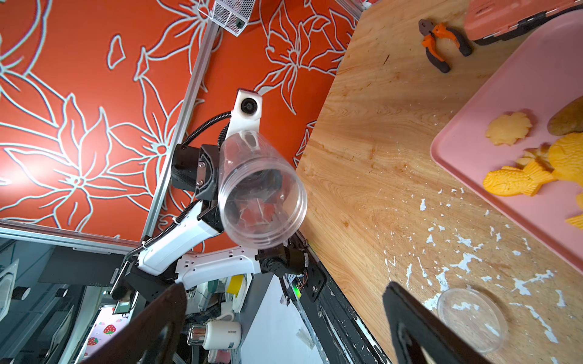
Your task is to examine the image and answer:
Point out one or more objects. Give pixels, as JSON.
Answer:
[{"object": "jar", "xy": [262, 192]}]

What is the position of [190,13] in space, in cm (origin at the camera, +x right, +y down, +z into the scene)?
(-27.0, -43.7, 58.3)

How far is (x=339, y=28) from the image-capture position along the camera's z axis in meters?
0.740

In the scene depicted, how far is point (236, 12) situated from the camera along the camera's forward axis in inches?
19.53

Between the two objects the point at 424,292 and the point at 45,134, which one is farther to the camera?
the point at 45,134

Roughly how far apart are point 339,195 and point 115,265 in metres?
0.865

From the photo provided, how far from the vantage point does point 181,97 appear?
0.635 metres

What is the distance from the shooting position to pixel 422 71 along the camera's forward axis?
426 mm

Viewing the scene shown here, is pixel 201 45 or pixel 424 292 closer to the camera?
pixel 424 292

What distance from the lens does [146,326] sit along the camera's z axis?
70 mm

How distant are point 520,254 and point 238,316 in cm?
89.9

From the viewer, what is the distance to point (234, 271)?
49.6cm

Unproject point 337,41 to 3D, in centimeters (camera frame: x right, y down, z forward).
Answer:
(19.1, -46.8, 75.1)

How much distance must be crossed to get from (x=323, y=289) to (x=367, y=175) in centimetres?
27.3

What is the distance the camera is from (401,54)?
0.493 metres

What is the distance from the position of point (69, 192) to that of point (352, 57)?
96.1 centimetres

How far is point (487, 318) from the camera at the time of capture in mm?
247

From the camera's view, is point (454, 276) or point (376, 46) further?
point (376, 46)
